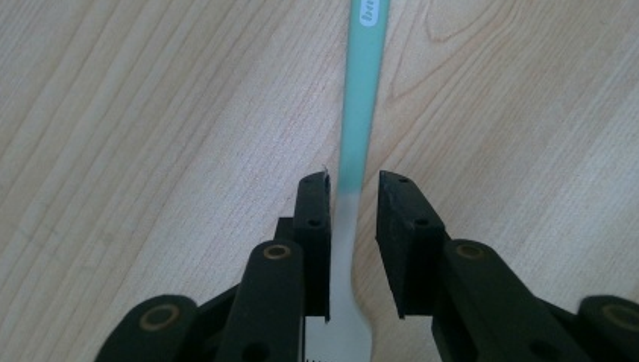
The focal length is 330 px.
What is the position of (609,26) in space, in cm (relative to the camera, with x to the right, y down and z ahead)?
(11.2, -6.0, 12.7)

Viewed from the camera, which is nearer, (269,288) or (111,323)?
(269,288)

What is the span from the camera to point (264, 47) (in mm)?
136

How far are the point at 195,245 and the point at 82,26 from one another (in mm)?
106

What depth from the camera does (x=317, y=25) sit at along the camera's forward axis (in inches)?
5.29

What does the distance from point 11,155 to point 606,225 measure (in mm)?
250

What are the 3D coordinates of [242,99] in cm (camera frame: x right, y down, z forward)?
(-3.2, -3.4, 13.7)

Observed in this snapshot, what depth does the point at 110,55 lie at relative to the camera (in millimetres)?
140

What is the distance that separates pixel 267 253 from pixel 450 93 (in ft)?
0.33

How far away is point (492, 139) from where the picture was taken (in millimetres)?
130

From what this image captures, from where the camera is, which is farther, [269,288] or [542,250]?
[542,250]

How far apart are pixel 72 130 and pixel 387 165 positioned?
0.447 feet

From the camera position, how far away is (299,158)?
135 millimetres

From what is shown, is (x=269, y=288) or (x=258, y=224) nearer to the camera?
(x=269, y=288)

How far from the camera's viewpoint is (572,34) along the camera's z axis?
0.420 feet

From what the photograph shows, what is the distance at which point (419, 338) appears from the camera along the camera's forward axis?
0.438 ft

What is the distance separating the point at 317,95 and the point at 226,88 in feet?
0.12

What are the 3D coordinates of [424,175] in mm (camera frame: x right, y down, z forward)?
(42, -2, 132)

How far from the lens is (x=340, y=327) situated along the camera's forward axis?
13.4cm

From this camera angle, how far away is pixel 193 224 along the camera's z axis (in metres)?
0.14

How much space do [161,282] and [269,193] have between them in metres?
0.06
